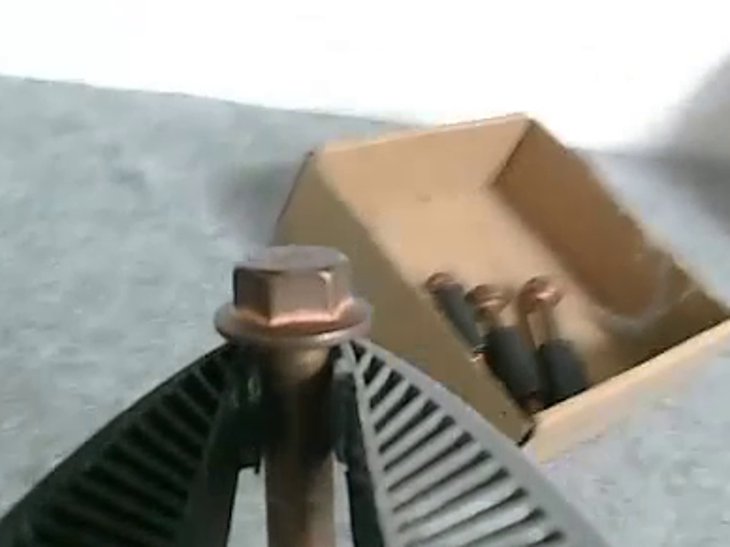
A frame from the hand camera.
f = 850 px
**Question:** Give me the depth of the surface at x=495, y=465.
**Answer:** Close to 0.095 m.

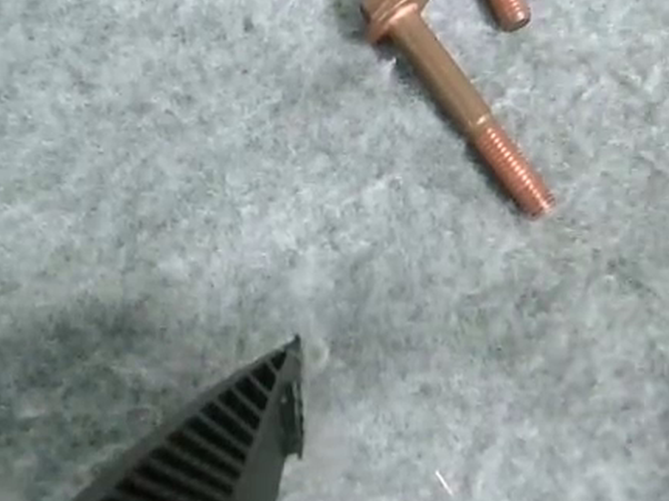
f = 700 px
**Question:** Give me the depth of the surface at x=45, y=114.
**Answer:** Close to 0.180 m.

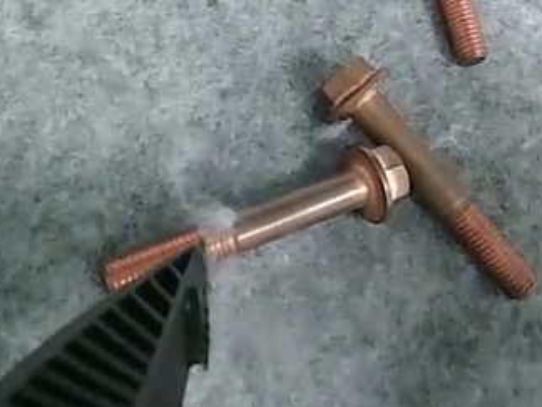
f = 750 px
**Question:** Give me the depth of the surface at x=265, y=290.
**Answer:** Close to 0.179 m.

